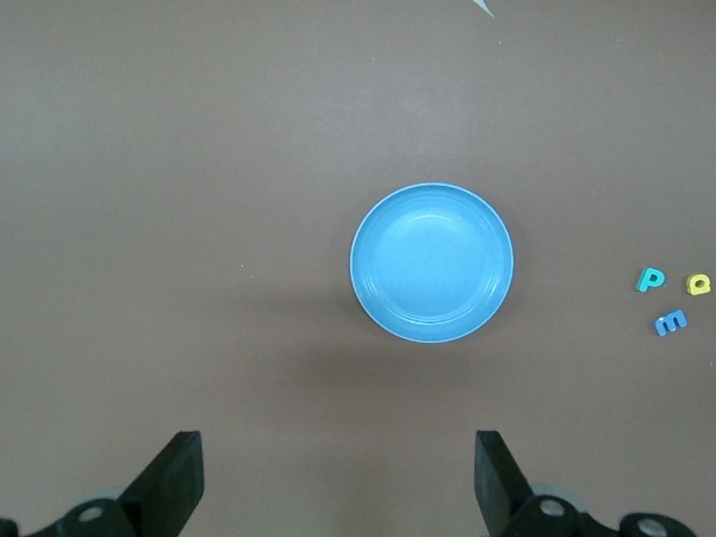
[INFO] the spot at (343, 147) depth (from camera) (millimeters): 566
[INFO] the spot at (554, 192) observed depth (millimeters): 558
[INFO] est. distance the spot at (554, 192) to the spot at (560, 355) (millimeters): 210
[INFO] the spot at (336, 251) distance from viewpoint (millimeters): 587
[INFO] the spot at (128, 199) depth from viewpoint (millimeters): 594
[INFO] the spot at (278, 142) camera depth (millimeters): 570
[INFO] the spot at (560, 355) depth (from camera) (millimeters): 591
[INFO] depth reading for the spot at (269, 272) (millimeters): 597
